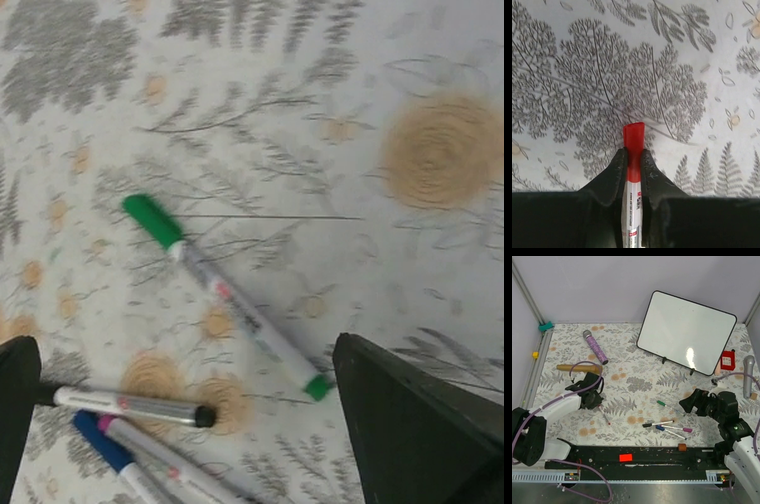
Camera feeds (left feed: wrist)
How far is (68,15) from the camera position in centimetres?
33.6

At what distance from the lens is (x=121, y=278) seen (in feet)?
0.949

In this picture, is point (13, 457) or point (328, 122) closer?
point (13, 457)

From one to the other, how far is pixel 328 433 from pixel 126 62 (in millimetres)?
224

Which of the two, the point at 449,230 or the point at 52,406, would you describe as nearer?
the point at 449,230

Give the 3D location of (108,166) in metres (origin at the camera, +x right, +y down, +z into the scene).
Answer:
(-0.082, -0.048, 0.304)

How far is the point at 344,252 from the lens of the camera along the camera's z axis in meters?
0.233

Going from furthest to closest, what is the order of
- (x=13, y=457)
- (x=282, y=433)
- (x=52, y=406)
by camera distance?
(x=52, y=406)
(x=282, y=433)
(x=13, y=457)

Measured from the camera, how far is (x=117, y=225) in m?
0.295

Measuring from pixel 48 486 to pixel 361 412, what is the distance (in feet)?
0.786

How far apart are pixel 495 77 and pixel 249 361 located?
0.487 feet

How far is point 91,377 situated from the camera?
11.48 inches

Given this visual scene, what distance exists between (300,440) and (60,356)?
0.502 ft

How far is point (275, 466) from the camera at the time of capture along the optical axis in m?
0.235

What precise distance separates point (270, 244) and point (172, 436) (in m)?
0.106

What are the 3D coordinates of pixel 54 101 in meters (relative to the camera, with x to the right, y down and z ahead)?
(-0.124, -0.094, 0.333)

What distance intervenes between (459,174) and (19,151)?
26.5cm

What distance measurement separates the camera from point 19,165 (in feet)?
1.125

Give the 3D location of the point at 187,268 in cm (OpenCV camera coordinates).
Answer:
(-3.2, 0.8, 26.4)

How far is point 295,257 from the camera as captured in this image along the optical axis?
24.3 cm

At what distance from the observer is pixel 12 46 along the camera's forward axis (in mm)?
361

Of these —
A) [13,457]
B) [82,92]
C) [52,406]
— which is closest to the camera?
[13,457]

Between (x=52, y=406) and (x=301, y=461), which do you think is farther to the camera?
(x=52, y=406)
